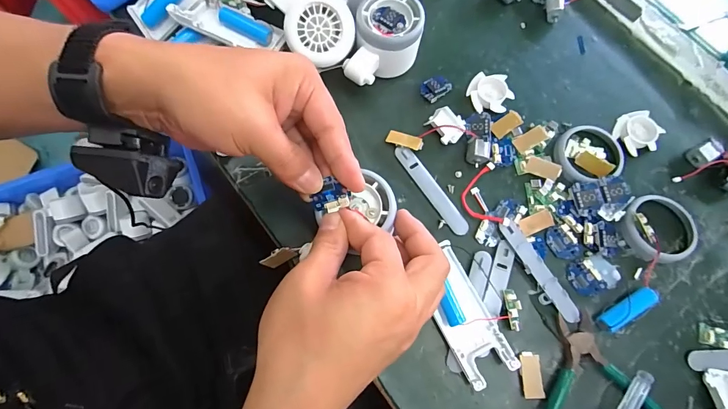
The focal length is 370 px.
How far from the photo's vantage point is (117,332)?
1.190 feet

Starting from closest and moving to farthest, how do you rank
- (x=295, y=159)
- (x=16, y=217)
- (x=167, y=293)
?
(x=295, y=159) → (x=167, y=293) → (x=16, y=217)

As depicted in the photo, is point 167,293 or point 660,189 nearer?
point 660,189

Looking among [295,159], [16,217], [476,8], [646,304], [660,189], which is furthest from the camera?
[16,217]

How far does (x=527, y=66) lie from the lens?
369mm

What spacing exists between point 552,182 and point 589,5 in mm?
204

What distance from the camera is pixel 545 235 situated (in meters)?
0.32

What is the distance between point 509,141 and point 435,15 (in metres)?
0.15

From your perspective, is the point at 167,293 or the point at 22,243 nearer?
the point at 167,293

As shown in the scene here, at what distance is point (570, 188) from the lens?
323 mm

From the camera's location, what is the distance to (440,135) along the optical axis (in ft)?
1.10

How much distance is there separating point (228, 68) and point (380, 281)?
149mm

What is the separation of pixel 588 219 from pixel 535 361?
12.6 cm

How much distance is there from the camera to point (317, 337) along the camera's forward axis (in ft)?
0.63

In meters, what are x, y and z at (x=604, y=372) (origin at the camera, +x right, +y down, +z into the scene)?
(0.189, 0.132, 0.293)

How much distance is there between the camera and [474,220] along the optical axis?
1.050ft

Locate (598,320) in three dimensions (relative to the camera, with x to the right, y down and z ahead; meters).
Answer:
(0.184, 0.091, 0.291)

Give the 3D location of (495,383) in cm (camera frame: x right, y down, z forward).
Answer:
(10.1, 13.7, 28.5)

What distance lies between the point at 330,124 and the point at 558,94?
0.25 meters

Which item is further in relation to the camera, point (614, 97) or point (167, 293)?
point (167, 293)

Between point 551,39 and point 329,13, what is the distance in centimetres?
23.3

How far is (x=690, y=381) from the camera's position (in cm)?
28.9

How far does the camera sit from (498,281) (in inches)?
11.94
